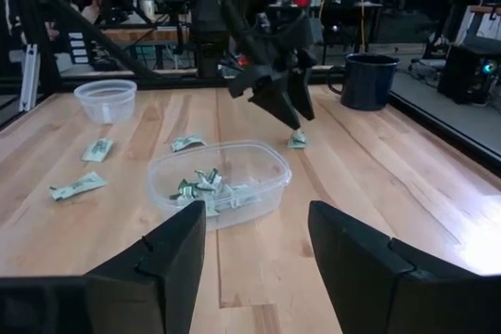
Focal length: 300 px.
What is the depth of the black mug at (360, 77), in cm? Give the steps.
Physical span: about 11.0 cm
Endpoints: (352, 107), (367, 54)
Span in pixels = sqrt((367 - 352)^2 + (107 - 54)^2) = 55 px
Depth = focal length * physical span / span in pixels = 300 * 11.0 / 55 = 60.0 cm
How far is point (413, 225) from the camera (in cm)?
30.8
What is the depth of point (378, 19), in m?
3.918
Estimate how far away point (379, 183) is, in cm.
37.2
